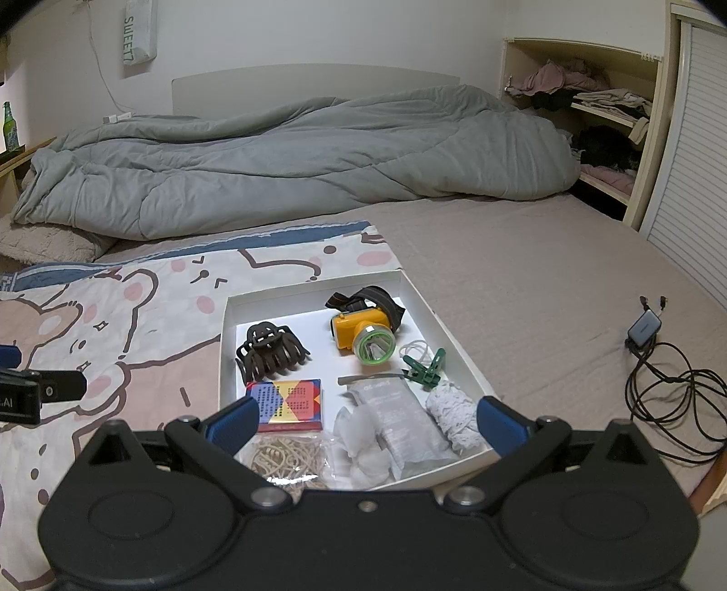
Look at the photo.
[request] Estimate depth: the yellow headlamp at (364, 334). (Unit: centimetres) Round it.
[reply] 37 cm
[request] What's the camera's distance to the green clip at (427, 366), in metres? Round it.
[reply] 0.42 m
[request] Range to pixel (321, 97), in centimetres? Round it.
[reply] 99 cm
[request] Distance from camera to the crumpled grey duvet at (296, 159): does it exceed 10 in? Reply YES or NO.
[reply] YES
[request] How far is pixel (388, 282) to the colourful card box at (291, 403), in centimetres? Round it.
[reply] 25 cm
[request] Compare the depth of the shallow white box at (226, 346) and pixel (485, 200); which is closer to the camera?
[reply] the shallow white box at (226, 346)
